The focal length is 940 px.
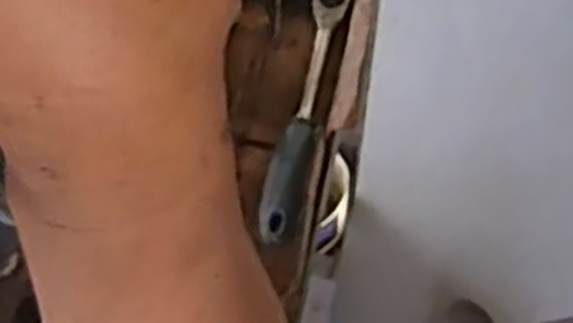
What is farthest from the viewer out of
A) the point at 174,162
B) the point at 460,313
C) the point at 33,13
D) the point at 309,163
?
the point at 460,313

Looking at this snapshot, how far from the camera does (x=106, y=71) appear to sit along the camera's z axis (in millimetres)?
185

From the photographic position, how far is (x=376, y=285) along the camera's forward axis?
1425mm

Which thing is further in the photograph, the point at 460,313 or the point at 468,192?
the point at 468,192

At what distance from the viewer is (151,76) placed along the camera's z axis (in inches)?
7.42

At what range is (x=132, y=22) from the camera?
0.589 ft

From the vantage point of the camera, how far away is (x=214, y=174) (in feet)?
0.694

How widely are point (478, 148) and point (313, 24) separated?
0.928 meters

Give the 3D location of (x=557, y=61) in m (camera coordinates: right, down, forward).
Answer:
(0.494, -0.183, 1.695)

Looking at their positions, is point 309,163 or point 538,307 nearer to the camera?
point 309,163

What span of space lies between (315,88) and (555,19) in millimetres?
1099

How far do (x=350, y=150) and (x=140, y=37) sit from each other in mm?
1157

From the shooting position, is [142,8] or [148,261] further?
[148,261]

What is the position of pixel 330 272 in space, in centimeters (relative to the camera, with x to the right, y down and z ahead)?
(6.5, 16.1, 136.3)

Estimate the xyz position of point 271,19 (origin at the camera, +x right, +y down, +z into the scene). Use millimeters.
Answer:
(-12, -116, 780)

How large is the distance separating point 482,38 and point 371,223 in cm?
42.3

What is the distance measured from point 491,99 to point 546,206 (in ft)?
0.701

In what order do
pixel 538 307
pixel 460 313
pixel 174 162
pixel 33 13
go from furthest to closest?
pixel 538 307
pixel 460 313
pixel 174 162
pixel 33 13

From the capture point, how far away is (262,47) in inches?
30.41

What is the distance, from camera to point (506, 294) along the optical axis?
1590 millimetres

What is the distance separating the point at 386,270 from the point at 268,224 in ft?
2.542

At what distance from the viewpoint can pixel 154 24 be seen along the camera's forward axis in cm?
18.2

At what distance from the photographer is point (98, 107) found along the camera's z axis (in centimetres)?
19.0
